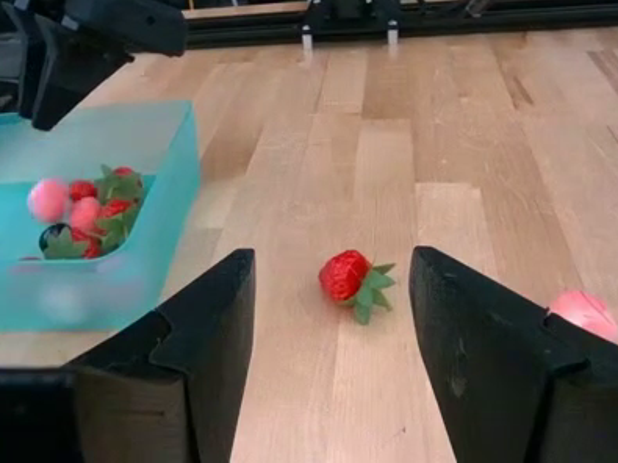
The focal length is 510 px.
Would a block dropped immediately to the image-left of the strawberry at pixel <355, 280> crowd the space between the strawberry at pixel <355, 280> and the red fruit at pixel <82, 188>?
Yes
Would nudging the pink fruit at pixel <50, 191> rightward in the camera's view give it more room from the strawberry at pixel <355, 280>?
No
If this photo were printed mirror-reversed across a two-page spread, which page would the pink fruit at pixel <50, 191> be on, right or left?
Right
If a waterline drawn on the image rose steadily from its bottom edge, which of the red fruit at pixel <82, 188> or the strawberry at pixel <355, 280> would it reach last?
The red fruit
